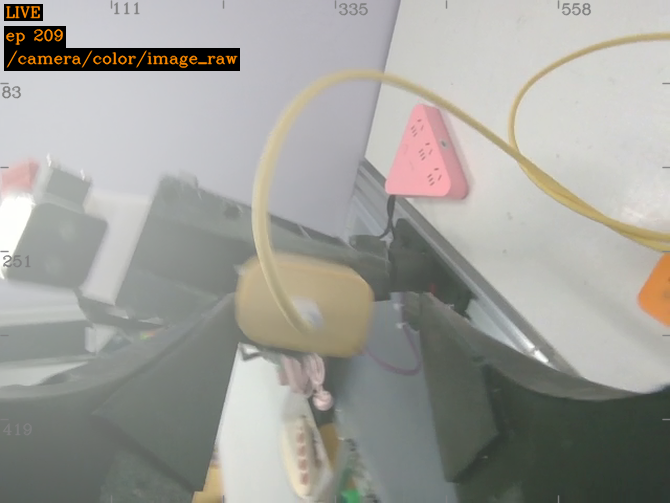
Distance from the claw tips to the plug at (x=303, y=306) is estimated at 0.02 m.
